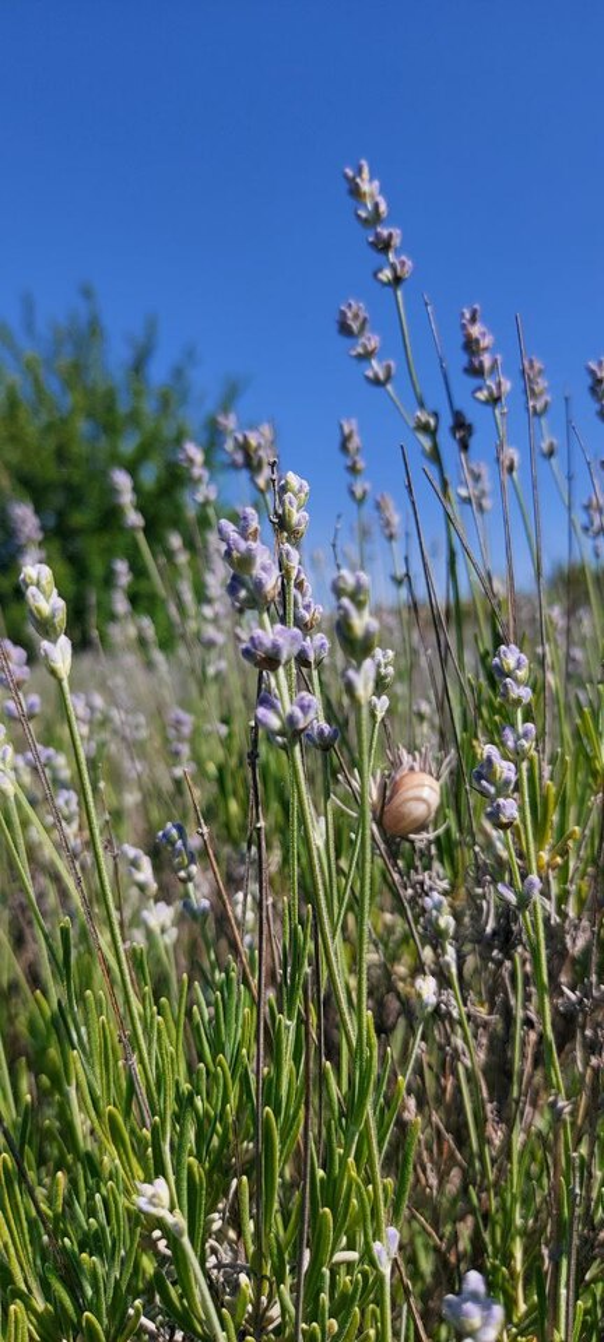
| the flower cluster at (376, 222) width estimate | 1 centimetre |
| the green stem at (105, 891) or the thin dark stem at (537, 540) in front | the green stem |
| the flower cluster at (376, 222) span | 3 centimetres |
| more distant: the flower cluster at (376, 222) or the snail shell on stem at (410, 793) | the flower cluster |
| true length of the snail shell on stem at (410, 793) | 2 centimetres |
